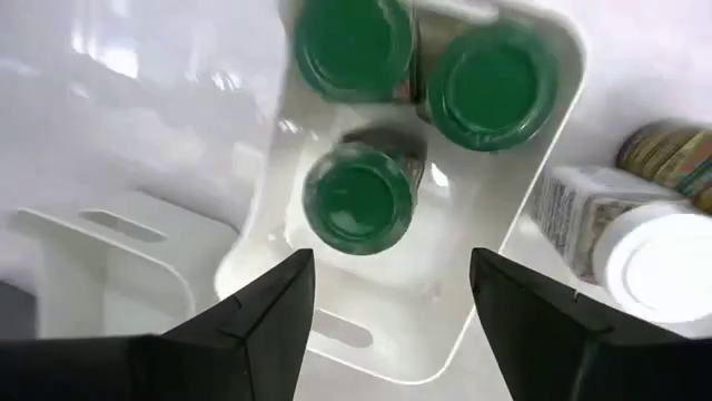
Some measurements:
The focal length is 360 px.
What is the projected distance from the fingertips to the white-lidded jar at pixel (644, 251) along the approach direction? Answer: 2.3cm
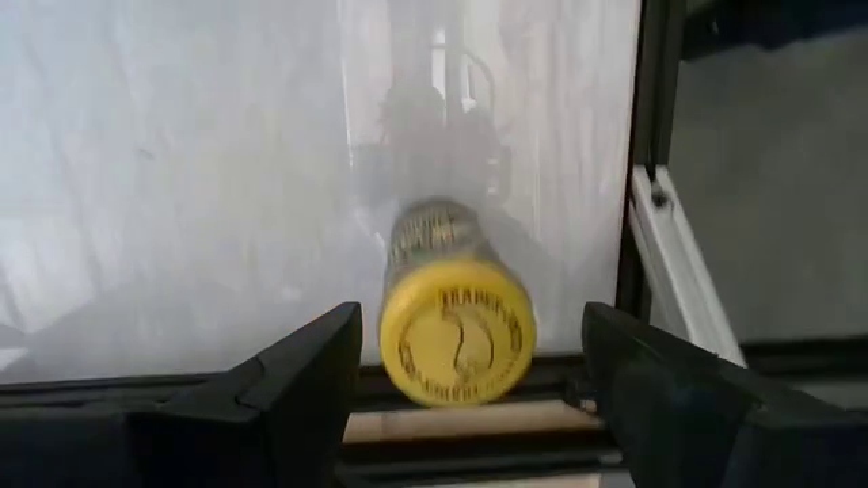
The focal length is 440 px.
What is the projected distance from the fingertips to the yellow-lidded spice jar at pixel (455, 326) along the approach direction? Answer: 1.7cm
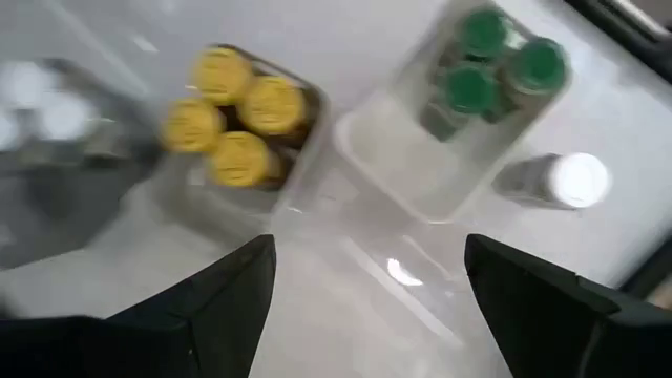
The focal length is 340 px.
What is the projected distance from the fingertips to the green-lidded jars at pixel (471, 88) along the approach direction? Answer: 19.2cm
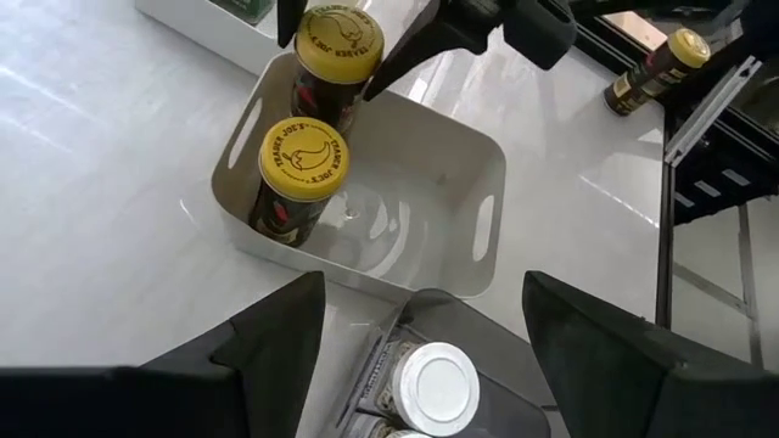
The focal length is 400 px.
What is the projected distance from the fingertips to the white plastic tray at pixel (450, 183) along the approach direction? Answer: 26.1cm
